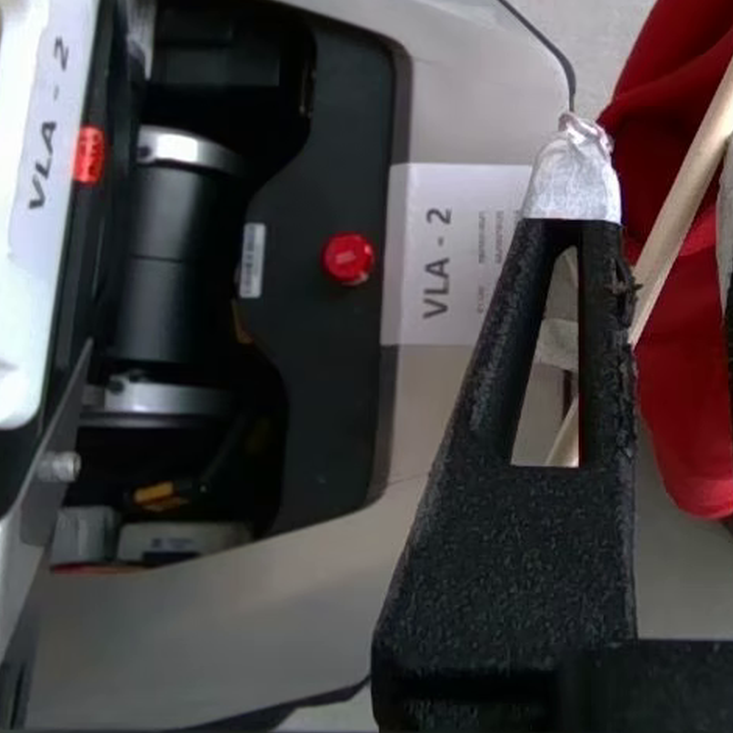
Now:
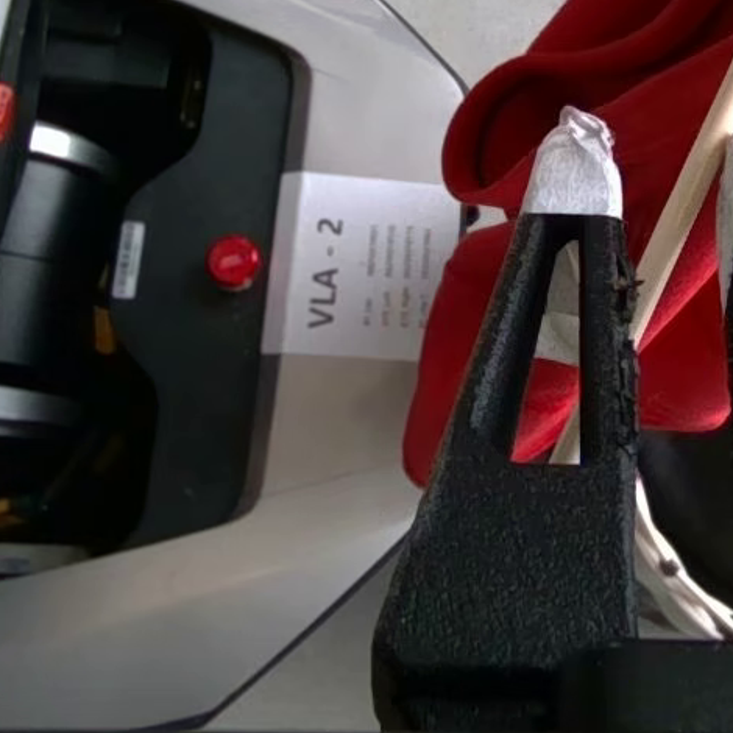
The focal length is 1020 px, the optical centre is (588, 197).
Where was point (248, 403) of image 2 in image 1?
[372, 393]
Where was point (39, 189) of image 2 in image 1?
[169, 194]
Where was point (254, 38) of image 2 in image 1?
[355, 31]
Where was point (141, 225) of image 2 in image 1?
[261, 226]
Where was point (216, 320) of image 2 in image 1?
[337, 314]
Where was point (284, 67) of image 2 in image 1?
[386, 58]
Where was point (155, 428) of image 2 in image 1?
[288, 420]
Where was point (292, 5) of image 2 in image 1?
out of view
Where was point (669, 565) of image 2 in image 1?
out of view
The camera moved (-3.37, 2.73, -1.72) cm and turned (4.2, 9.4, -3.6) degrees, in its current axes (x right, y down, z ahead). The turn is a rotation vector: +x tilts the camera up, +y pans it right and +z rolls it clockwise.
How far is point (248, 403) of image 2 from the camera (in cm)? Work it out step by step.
In image 1: (372, 393)
Lens distortion: small
With the camera's turn undone = (372, 393) rotated by (-4.2, -9.4, 3.6) degrees = (168, 464)
Disparity in x = 168 − 248 = -80 px
Pixels from centre = 168 − 588 = -420 px
Depth = (focal length × move right − pixels from centre × move ahead) / disparity = (1020 × (-3.37) − (-420) × (-1.72)) / (-80) = (-3437.4 − 722.4) / (-80) = -4159.8 / (-80) = 52.0 cm
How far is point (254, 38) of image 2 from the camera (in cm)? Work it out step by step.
In image 1: (355, 31)
Lens distortion: small
With the camera's turn undone = (355, 31) rotated by (-4.2, -9.4, 3.6) degrees = (183, 80)
Disparity in x = 183 − 254 = -71 px
Pixels from centre = 183 − 588 = -405 px
Depth = (focal length × move right − pixels from centre × move ahead) / disparity = (1020 × (-3.37) − (-405) × (-1.72)) / (-71) = (-3437.4 − 696.6) / (-71) = -4134 / (-71) = 58.2 cm
